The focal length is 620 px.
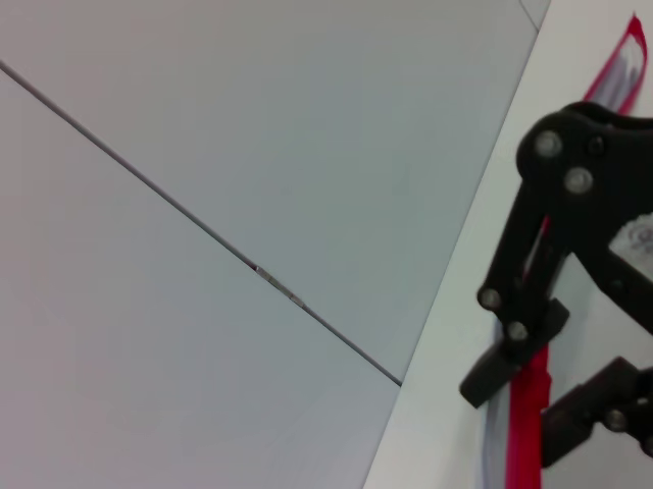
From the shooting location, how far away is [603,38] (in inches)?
23.16

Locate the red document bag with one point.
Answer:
[617, 91]

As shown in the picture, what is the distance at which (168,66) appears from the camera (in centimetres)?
36.3

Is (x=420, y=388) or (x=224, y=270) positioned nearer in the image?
(x=224, y=270)

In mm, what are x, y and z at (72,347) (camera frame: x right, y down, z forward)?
(-129, 53, 327)

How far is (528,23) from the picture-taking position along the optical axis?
63.4 cm

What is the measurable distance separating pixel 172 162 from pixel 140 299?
8.1cm

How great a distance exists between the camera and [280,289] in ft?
1.358

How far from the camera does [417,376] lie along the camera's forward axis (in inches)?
19.29

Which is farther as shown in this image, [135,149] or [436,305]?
[436,305]

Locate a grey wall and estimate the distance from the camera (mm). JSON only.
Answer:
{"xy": [256, 153], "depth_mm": 404}

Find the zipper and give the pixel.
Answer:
[530, 422]

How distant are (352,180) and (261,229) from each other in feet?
0.302

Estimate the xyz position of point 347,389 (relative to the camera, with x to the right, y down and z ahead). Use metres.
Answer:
(0.020, 0.105, 0.455)

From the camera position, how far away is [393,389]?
0.489 m

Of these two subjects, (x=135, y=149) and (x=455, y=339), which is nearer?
(x=135, y=149)

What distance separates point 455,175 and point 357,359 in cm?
19.3

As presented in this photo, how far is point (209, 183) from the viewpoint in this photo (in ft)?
1.248

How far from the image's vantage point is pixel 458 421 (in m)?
0.441

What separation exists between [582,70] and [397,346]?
0.315 metres
